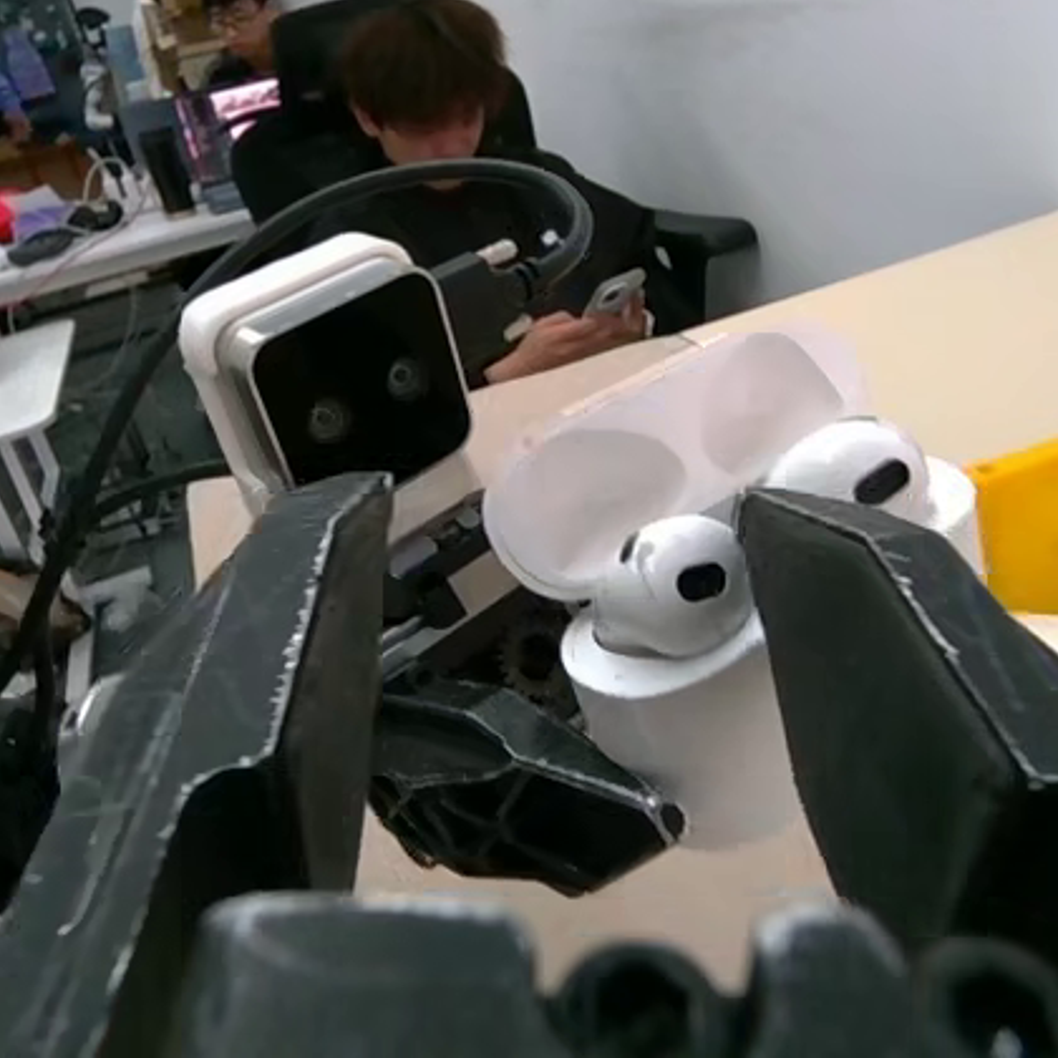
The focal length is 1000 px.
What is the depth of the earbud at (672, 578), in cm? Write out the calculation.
Physical span: about 1.5 cm
Endpoints: (672, 520), (672, 656)
Span in pixels = 656 - 520 = 136 px
Distance = focal length * physical span / span in pixels = 1000 * 1.5 / 136 = 11.0 cm
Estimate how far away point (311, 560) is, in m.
0.07
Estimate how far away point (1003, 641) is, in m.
0.07
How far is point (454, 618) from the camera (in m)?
0.17
